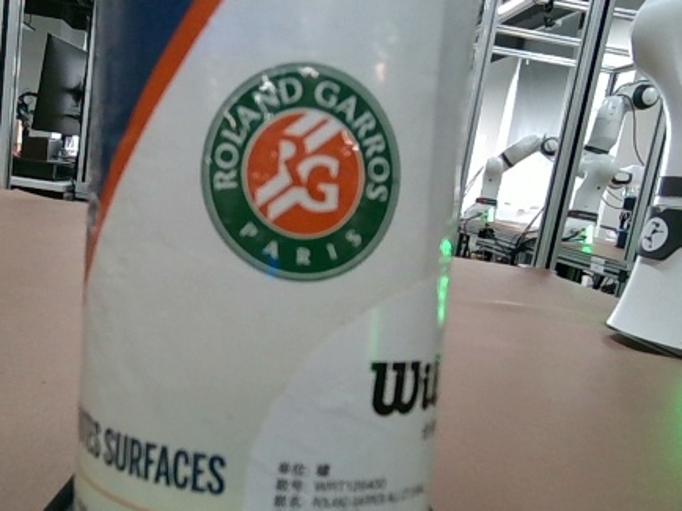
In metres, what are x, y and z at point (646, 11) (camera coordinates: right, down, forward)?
(0.328, -0.262, 0.698)

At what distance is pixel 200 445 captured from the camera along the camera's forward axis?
0.089m

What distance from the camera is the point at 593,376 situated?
527mm

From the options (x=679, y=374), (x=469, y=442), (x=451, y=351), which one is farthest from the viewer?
(x=679, y=374)

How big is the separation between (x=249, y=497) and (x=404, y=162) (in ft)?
0.183

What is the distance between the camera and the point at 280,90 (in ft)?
0.286

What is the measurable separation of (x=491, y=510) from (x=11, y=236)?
66.2cm

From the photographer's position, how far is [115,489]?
9.3 centimetres

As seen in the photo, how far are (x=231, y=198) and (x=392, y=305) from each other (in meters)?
0.030

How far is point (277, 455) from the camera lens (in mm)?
89

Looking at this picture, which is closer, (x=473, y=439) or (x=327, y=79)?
(x=327, y=79)

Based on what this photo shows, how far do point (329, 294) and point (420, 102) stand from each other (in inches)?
1.28

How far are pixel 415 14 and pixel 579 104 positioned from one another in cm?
136.4

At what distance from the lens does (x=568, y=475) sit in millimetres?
314

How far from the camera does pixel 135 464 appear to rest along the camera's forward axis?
3.58 inches

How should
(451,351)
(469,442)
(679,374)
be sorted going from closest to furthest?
(469,442) → (451,351) → (679,374)

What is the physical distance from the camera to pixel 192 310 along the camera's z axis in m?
0.089

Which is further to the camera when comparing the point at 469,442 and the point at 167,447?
the point at 469,442

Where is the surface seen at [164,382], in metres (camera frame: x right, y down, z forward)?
(-0.027, 0.019, 0.090)

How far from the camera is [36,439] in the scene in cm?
24.8

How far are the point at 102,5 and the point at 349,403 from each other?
0.244ft

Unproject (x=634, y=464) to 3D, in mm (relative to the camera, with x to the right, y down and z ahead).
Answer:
(161, 116, 345)
